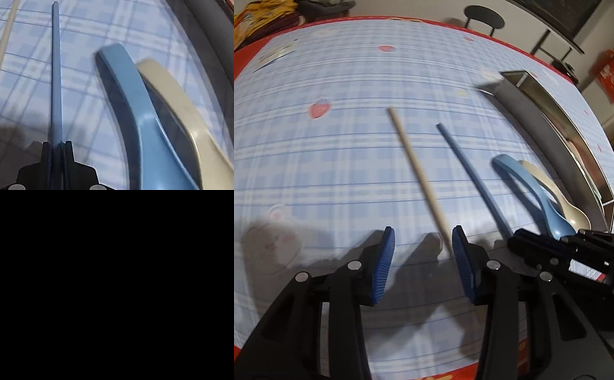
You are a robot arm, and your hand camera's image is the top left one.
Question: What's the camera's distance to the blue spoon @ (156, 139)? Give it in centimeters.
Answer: 12.0

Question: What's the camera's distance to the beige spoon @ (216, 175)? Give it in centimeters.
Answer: 11.5

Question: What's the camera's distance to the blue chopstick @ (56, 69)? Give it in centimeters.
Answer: 15.2

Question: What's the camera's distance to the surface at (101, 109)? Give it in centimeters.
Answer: 14.2

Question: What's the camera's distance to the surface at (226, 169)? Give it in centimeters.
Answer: 11.7

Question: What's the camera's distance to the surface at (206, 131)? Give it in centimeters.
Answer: 12.0

